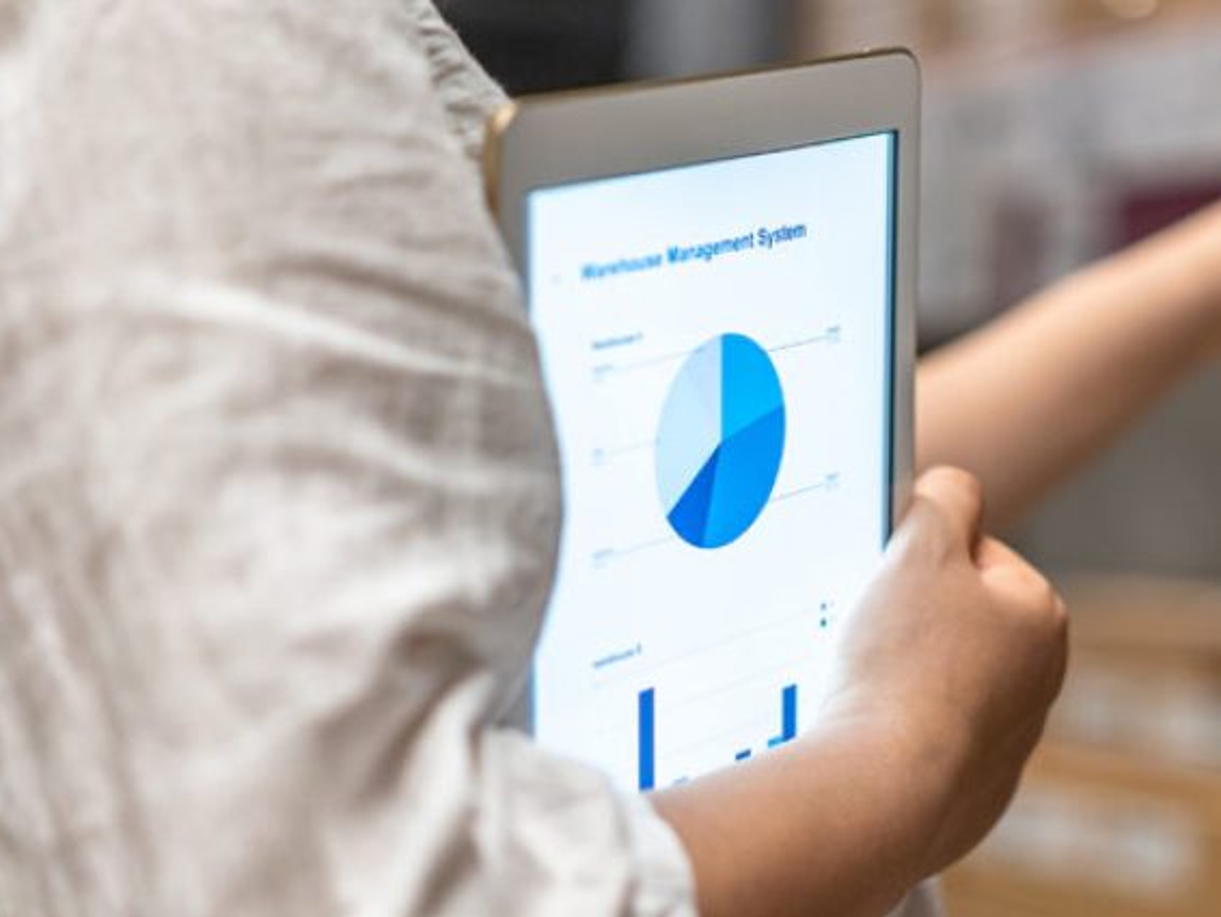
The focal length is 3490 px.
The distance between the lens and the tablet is 1013 millimeters.
